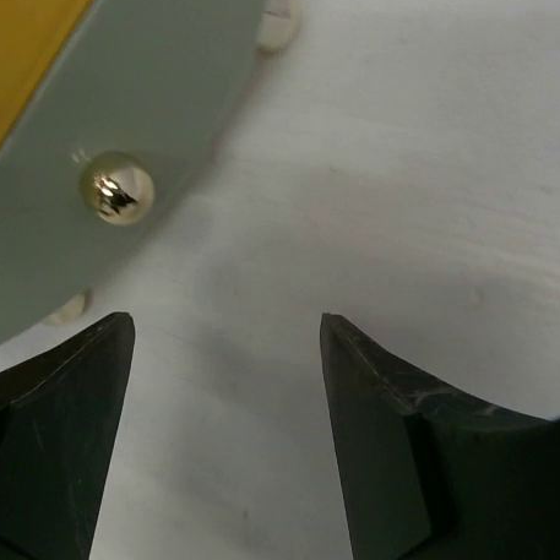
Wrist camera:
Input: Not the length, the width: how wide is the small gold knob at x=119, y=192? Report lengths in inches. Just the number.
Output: 0.8
